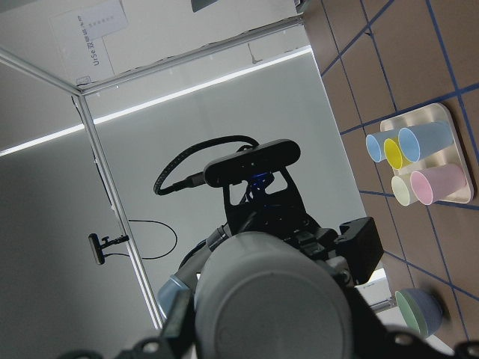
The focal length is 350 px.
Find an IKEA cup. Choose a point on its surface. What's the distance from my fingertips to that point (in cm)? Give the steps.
Where the fingertips would meet: at (267, 307), depth ~ 16.0 cm
IKEA cup: at (421, 140), depth ~ 71.0 cm
Forward = object depth - fingertip depth = 71.0 - 16.0 = 55.0 cm
Right of the fingertips ~ 35.5 cm
Down from the fingertips ~ -13.6 cm
Distance = sqrt(forward**2 + right**2 + down**2) = sqrt(55.0**2 + 35.5**2 + (-13.6)**2) = 66.9 cm
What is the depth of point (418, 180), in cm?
75.4
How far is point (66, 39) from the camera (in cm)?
240.6
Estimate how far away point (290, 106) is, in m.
2.367
